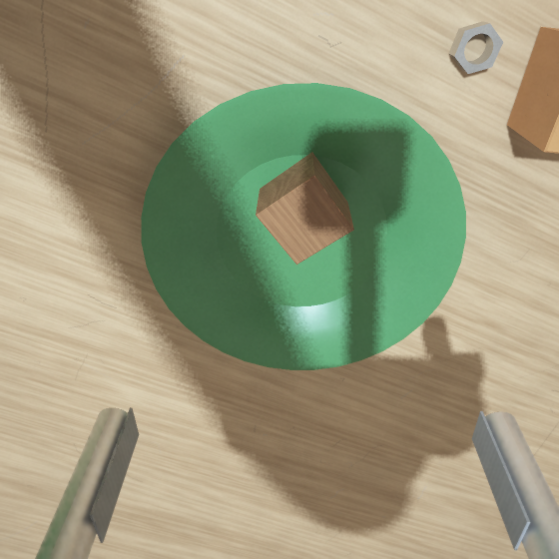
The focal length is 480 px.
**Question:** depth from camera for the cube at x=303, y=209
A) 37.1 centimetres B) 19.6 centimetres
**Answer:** B) 19.6 centimetres

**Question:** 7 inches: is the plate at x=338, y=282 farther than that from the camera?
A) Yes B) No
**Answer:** A) Yes

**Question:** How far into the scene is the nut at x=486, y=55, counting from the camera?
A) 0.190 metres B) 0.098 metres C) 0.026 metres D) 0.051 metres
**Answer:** A) 0.190 metres

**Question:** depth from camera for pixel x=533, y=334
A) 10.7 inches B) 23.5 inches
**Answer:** A) 10.7 inches

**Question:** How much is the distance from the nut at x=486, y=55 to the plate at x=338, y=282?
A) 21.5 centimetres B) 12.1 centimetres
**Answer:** B) 12.1 centimetres

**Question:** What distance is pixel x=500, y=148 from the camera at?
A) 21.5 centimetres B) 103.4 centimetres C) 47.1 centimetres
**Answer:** A) 21.5 centimetres

